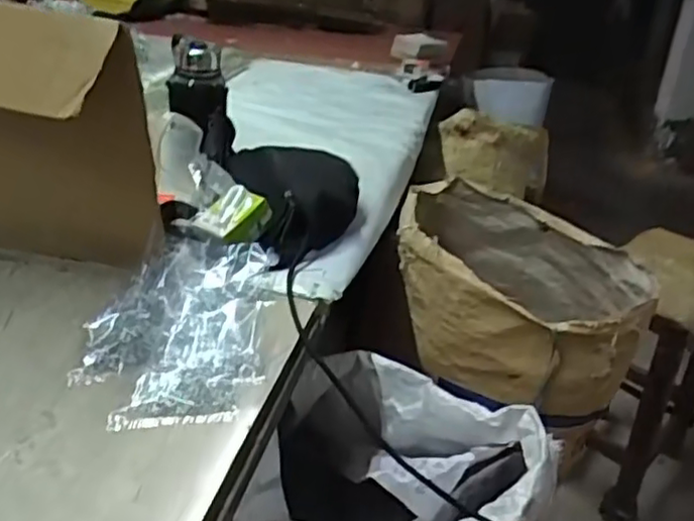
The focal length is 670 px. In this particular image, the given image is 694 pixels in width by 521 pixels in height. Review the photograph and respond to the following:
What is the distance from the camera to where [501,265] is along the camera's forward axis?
3.869 ft

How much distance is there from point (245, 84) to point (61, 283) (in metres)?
0.996

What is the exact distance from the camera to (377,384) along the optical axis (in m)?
0.775

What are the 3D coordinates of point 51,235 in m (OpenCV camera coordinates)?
(-0.310, -0.026, 0.704)

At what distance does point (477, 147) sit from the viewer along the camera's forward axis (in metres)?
1.664

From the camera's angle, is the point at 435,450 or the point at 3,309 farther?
the point at 435,450

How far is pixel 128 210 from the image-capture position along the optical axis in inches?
25.97

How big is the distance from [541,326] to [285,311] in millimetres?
362

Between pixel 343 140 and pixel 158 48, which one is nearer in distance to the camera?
pixel 343 140

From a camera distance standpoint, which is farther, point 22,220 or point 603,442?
point 603,442

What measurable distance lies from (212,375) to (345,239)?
309 mm

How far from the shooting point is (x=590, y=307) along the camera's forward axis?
110.4cm

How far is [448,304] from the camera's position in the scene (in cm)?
90.1

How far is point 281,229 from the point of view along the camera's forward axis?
760mm

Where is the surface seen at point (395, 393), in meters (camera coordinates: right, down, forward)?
(0.055, 0.149, 0.756)

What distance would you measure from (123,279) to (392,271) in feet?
1.400

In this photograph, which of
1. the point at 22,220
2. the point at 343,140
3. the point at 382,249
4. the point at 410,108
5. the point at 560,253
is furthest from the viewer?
the point at 410,108

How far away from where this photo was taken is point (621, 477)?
1.510m

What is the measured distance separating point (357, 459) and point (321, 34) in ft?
5.893

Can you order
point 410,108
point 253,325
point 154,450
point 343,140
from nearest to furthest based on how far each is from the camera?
point 154,450, point 253,325, point 343,140, point 410,108

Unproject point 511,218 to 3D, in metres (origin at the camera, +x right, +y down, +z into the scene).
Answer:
(0.280, -0.071, 1.140)

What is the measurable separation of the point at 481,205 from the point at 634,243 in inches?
18.81

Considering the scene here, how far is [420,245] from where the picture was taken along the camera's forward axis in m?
0.930
